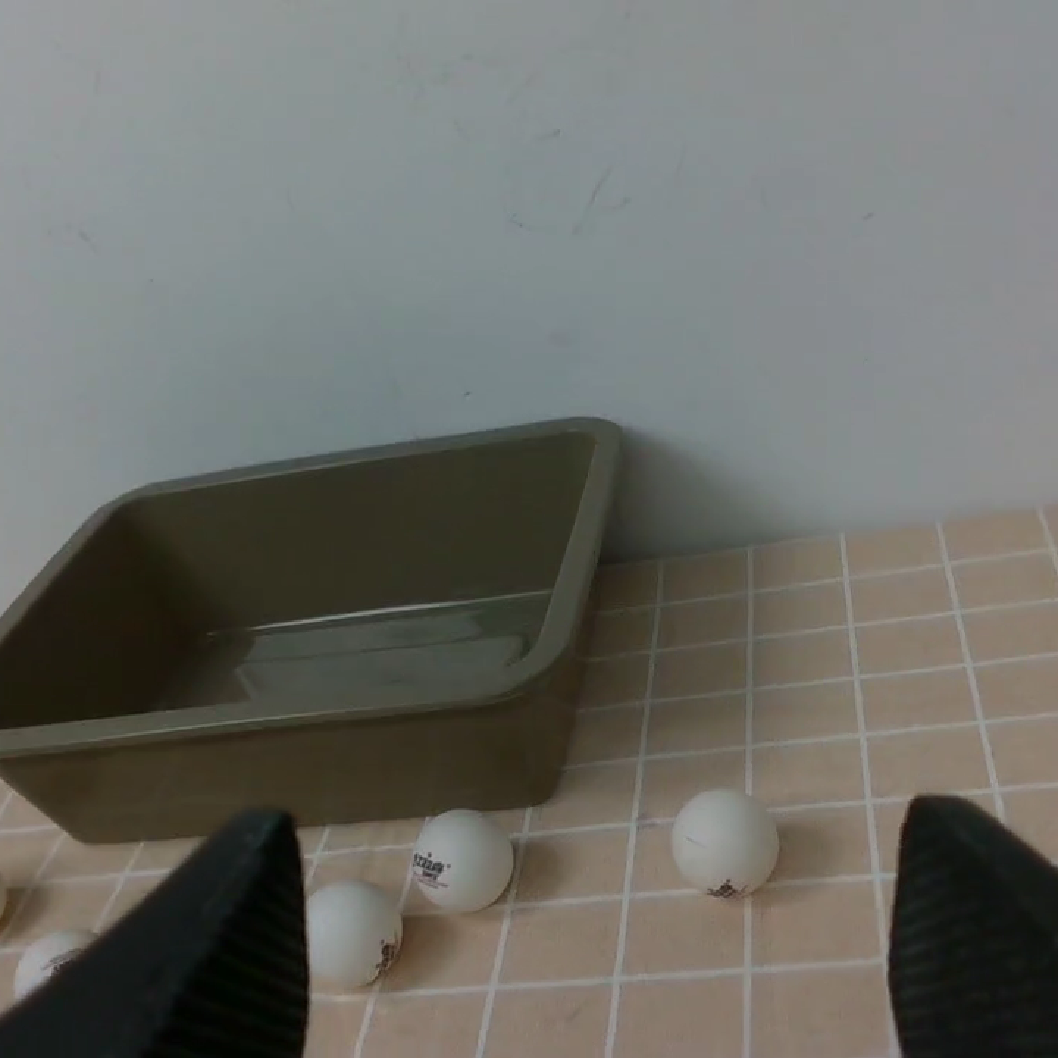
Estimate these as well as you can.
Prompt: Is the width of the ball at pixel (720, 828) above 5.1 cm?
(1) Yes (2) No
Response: (2) No

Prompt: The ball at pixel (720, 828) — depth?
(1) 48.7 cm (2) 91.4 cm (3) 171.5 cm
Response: (1) 48.7 cm

